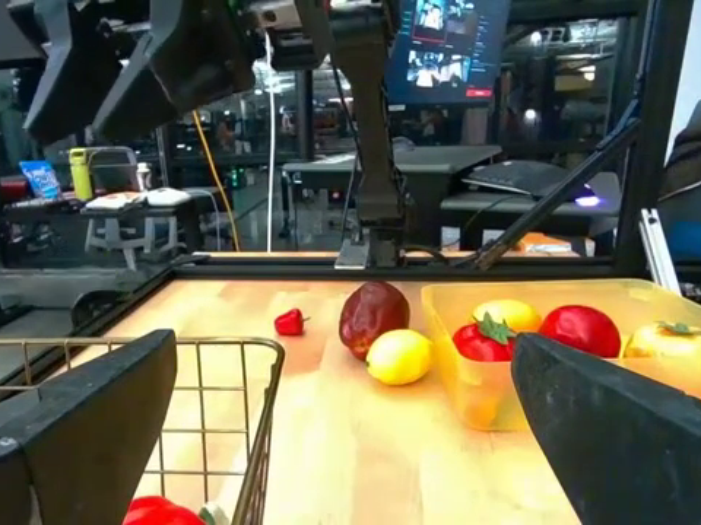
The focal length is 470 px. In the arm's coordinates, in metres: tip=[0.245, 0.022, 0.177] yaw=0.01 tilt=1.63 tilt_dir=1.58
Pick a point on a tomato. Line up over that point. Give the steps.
Tomato: pixel (580, 327)
Spot straight below the gripper: below the picture
Gap right in the picture ~ 0.226 m
Gap up in the picture ~ 0.284 m
Picture right, in the arm's axes = (cos(yaw), sin(yaw)) = (cos(0.01), sin(0.01)) = (1.000, 0.010)
Picture up, in the arm's axes = (-sin(yaw), cos(yaw)) = (-0.010, 1.000)
Move = gap right * picture right + gap up * picture up = 0.226 * (1.000, 0.010) + 0.284 * (-0.010, 1.000) = (0.223, 0.286) m
New position = tip + move = (0.245, 0.022) + (0.223, 0.286) = (0.468, 0.308) m
Length of the move = sqrt(0.223**2 + 0.286**2) = 0.363 m
Already lined up (within 0.02 m)? 0.363 >= 0.02, so no
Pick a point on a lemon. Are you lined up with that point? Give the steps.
Lemon: pixel (400, 349)
Spot straight below the gripper: below the picture
Gap right in the picture ~ 0.073 m
Gap up in the picture ~ 0.310 m
Picture right, in the arm's axes = (cos(yaw), sin(yaw)) = (cos(0.01), sin(0.01)) = (1.000, 0.010)
Picture up, in the arm's axes = (-sin(yaw), cos(yaw)) = (-0.010, 1.000)
Move = gap right * picture right + gap up * picture up = 0.073 * (1.000, 0.010) + 0.310 * (-0.010, 1.000) = (0.070, 0.311) m
New position = tip + move = (0.245, 0.022) + (0.070, 0.311) = (0.315, 0.333) m
Length of the move = sqrt(0.070**2 + 0.311**2) = 0.319 m
Lined up (within 0.02 m)? 0.319 >= 0.02, so no
